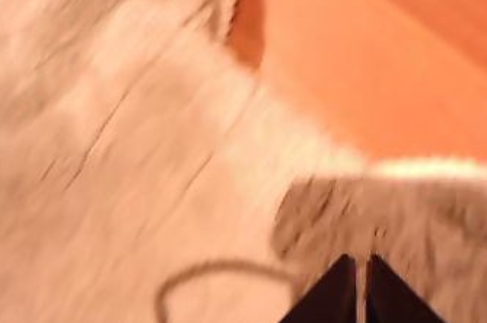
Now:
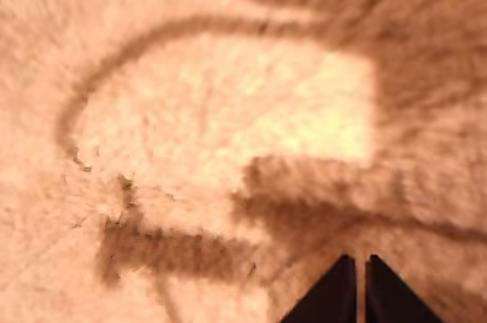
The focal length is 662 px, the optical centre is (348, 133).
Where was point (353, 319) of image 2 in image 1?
on the gripper
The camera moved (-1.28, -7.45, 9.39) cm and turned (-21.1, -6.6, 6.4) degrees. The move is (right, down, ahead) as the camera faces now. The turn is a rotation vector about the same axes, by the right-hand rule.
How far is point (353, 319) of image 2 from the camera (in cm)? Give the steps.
Match in image 1: it moves with the camera, so can't triangulate
Depth ≈ 11.1 cm
